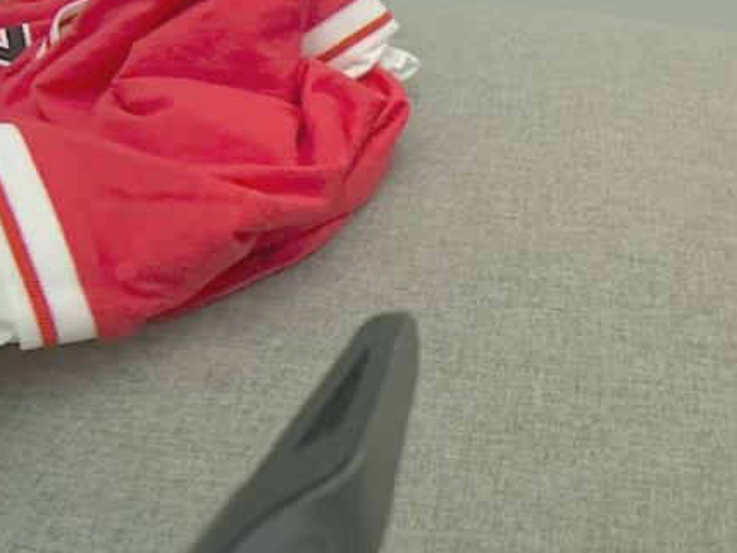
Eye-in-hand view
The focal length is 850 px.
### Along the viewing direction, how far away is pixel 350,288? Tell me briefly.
From where the picture was taken, pixel 350,288 is about 25.1 cm away.

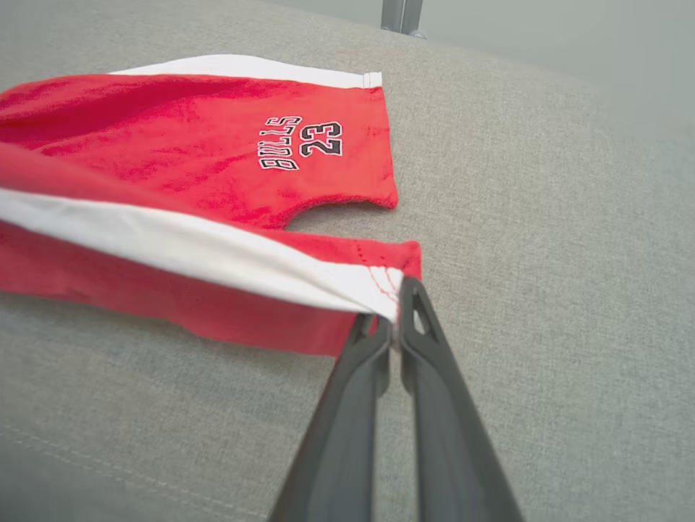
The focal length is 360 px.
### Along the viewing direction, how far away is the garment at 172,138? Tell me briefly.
From where the picture was taken, the garment at 172,138 is about 24.9 cm away.

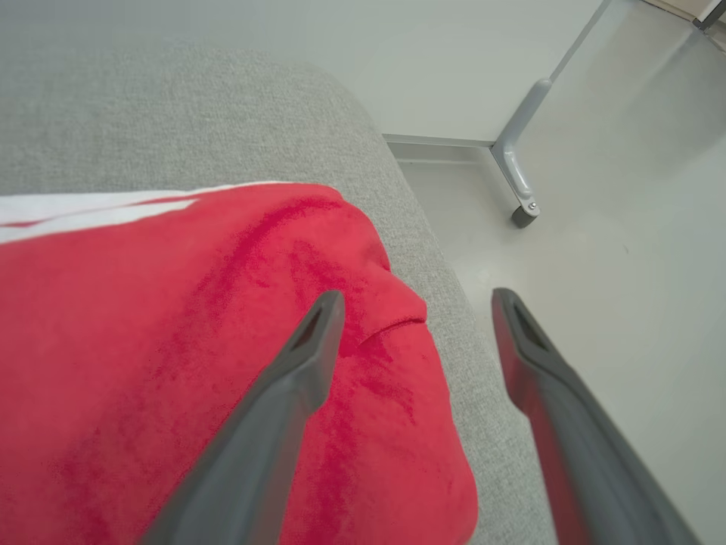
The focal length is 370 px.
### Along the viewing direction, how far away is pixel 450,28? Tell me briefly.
From where the picture was taken, pixel 450,28 is about 59.2 cm away.

